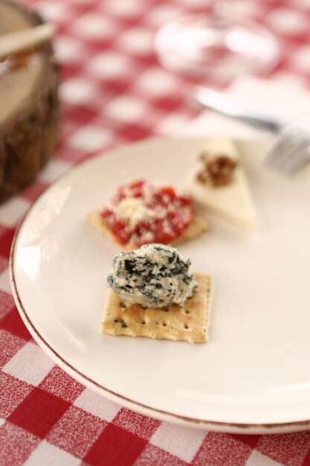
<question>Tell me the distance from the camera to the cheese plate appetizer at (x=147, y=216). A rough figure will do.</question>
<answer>approximately 19 inches</answer>
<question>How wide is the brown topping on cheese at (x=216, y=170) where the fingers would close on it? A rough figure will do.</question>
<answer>approximately 1 inch</answer>
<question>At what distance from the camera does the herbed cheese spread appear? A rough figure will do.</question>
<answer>approximately 17 inches</answer>
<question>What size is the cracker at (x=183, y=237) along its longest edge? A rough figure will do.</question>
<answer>approximately 3 inches</answer>
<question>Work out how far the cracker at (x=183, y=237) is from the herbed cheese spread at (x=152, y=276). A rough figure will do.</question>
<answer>approximately 2 inches</answer>
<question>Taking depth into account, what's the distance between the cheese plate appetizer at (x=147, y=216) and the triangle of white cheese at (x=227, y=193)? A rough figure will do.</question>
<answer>approximately 2 inches</answer>
